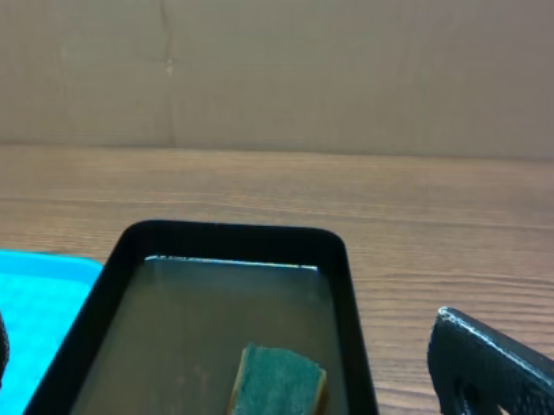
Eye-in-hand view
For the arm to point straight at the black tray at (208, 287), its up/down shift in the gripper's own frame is 171 mm down.
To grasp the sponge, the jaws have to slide right.
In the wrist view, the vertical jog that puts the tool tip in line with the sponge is 144 mm down.
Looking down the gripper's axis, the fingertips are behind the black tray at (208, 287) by 221 mm.
